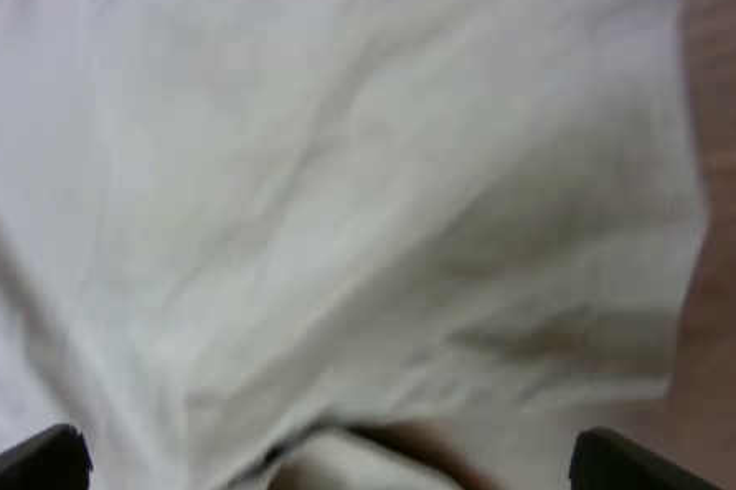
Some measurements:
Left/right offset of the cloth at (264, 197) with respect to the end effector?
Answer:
1.3 inches to the left
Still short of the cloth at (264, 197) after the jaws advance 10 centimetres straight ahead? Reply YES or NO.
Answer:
YES
